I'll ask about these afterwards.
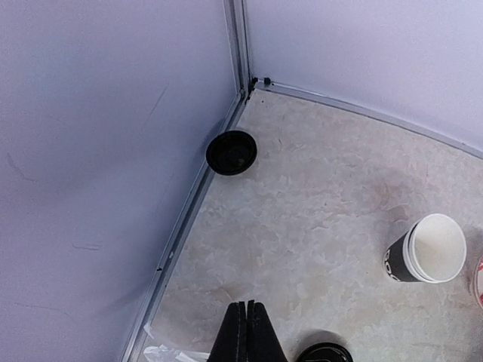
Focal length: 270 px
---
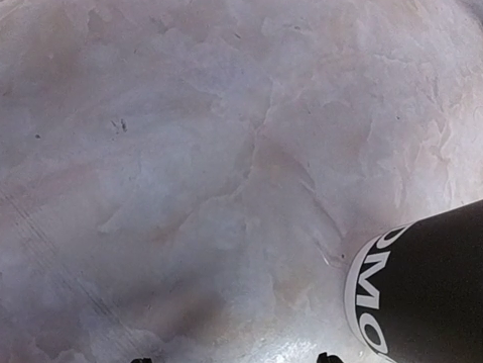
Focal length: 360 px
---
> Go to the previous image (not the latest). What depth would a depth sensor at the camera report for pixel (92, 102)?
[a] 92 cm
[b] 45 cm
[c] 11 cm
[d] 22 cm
[d] 22 cm
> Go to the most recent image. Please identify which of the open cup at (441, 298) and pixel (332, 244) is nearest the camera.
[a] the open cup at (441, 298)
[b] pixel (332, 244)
[a] the open cup at (441, 298)
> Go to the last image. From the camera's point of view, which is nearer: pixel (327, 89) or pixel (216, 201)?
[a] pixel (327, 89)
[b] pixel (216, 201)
[b] pixel (216, 201)
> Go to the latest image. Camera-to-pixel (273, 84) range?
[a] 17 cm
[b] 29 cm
[a] 17 cm
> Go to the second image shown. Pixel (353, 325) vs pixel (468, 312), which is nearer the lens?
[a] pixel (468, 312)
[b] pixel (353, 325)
[a] pixel (468, 312)
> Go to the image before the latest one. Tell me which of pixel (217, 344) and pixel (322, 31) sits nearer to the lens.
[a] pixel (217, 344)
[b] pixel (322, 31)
[a] pixel (217, 344)
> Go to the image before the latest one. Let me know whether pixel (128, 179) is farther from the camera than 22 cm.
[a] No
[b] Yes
[b] Yes
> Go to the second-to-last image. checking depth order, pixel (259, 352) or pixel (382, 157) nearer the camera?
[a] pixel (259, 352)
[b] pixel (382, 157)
[a] pixel (259, 352)
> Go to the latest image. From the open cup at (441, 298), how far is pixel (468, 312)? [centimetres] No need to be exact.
1 cm
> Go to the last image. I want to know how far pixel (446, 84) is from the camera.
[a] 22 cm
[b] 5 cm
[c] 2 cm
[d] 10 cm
[a] 22 cm
